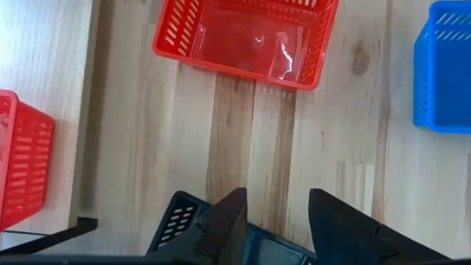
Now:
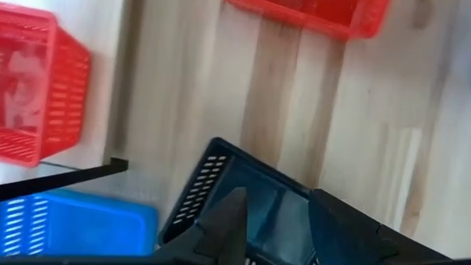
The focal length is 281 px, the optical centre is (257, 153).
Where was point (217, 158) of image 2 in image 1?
[184, 209]
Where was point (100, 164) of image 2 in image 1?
[66, 227]
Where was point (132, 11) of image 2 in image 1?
[96, 77]
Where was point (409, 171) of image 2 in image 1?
[368, 205]
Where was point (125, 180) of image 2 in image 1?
[94, 239]
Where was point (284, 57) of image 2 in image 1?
[241, 108]
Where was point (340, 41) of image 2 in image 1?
[291, 90]
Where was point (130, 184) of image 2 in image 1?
[99, 242]
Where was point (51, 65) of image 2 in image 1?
[12, 136]
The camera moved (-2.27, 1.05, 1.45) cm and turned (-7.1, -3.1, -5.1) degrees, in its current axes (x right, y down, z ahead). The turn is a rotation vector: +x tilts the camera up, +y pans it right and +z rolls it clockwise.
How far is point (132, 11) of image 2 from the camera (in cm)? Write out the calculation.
Same point in image 1: (96, 77)
Lens distortion: small
Corrected for the turn = (96, 77) rotated by (7.1, 3.1, 5.1) degrees = (118, 27)
Shift in y = 27 - 11 = 16 px
Pixels from centre = 27 - 153 = -126 px
Depth = (focal length * move down - pixels from centre * move ahead) / shift = (281 * 1.05 - (-126) * 1.45) / 16 = (295.05 - (-182.7)) / 16 = 477.75 / 16 = 29.9 cm
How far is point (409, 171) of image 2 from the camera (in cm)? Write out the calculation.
Same point in image 1: (368, 205)
Lens distortion: small
Corrected for the turn = (368, 205) rotated by (7.1, 3.1, 5.1) degrees = (380, 181)
Shift in x = 380 - 409 = -29 px
Pixels from centre = 380 - 257 = 123 px
Depth = (focal length * move right - pixels from centre * move ahead) / shift = (281 * (-2.27) - 123 * 1.45) / (-29) = (-637.87 - 178.35) / (-29) = -816.22 / (-29) = 28.1 cm
